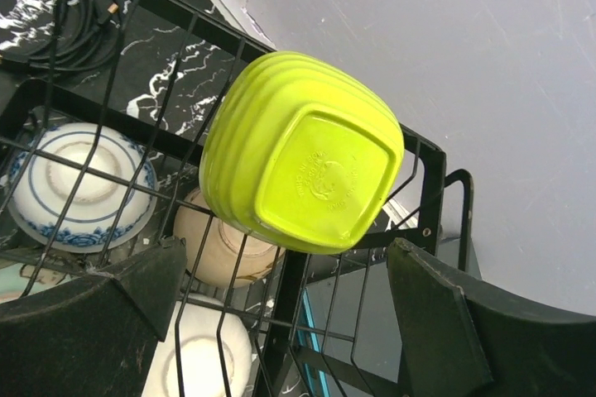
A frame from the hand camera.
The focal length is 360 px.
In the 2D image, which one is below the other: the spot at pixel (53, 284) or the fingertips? the spot at pixel (53, 284)
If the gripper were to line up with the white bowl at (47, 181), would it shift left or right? left
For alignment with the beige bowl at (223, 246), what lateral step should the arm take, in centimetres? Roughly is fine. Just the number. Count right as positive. -6
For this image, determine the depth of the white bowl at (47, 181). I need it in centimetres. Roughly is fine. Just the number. 27
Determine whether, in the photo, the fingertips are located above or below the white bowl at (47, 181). below
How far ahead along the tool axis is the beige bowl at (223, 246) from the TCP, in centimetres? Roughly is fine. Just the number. 9
